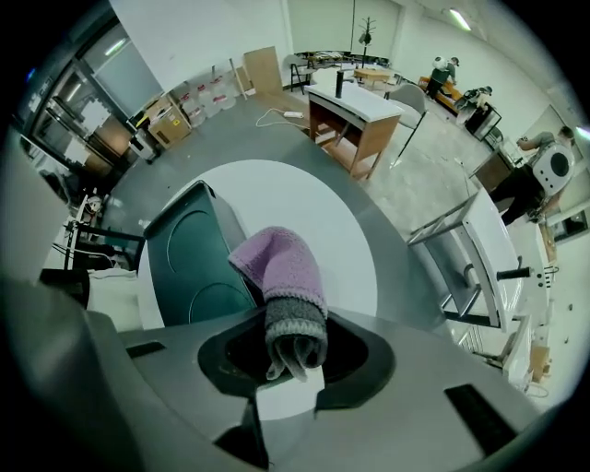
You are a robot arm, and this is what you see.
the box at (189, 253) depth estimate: 14.0 cm
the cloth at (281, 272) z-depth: 9.0 cm
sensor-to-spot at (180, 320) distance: 11.8 cm
